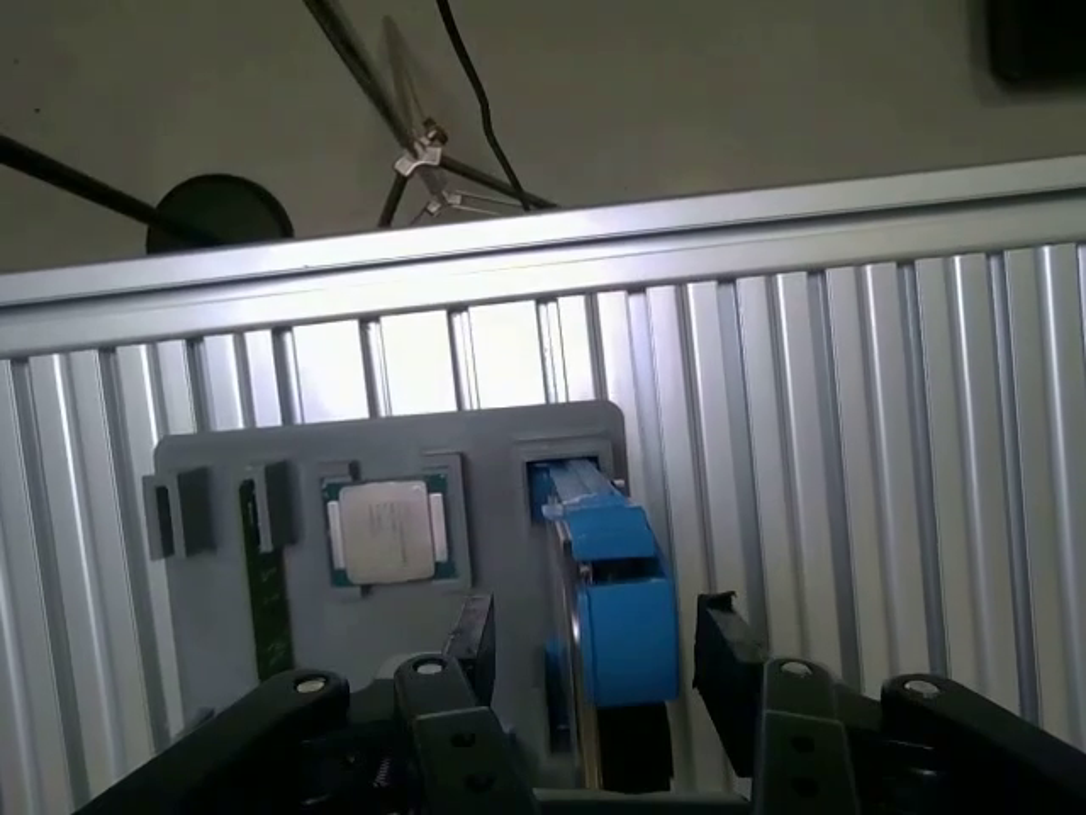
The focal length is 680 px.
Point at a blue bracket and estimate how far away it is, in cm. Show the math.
Position in the image: (628, 615)
Endpoints: (577, 589), (666, 562)
Size in pixels = sqrt((666 - 577)**2 + (589 - 562)**2) = 93 px
Actual size ~ 2.1 cm
Depth = focal length * actual size / size in pixels = 680 * 2.1 / 93 = 15.4 cm
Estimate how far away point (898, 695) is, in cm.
10.7
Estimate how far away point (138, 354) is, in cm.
29.5
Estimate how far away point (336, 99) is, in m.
1.10
